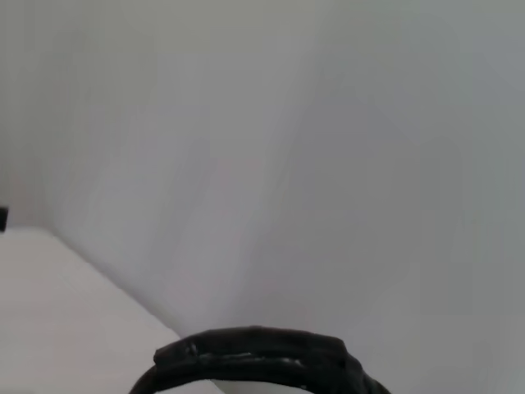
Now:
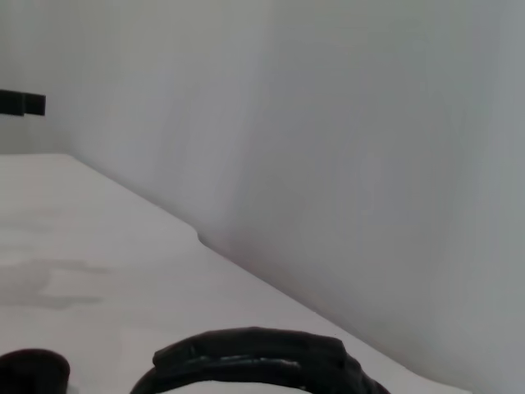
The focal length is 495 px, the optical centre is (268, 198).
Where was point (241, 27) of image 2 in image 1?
[253, 125]
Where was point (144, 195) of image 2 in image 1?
[127, 287]
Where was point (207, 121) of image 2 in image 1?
[206, 219]
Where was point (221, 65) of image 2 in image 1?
[226, 161]
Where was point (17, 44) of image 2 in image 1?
[4, 104]
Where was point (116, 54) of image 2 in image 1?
[111, 131]
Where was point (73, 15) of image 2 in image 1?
[67, 83]
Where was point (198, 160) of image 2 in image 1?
[191, 259]
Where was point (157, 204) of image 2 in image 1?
[141, 300]
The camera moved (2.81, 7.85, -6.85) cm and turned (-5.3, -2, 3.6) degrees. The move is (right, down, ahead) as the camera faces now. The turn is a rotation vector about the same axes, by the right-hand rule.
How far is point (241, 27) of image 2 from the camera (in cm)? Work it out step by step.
In image 1: (253, 125)
Lens distortion: small
With the camera's turn undone = (253, 125) rotated by (5.3, 2, -3.6) degrees = (264, 78)
Parallax in y = 78 - 27 = 51 px
Pixels from centre = 78 - 198 = -120 px
Depth = (focal length * move down - pixels from centre * move ahead) / parallax = (495 * 7.85 - (-120) * (-6.85)) / 51 = (3885.75 - 822) / 51 = 3063.75 / 51 = 60.1 cm
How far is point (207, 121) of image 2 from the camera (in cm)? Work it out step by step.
In image 1: (206, 219)
Lens distortion: small
With the camera's turn undone = (206, 219) rotated by (5.3, 2, -3.6) degrees = (223, 177)
Parallax in y = 177 - 121 = 56 px
Pixels from centre = 177 - 198 = -21 px
Depth = (focal length * move down - pixels from centre * move ahead) / parallax = (495 * 7.85 - (-21) * (-6.85)) / 56 = (3885.75 - 143.85) / 56 = 3741.9 / 56 = 66.8 cm
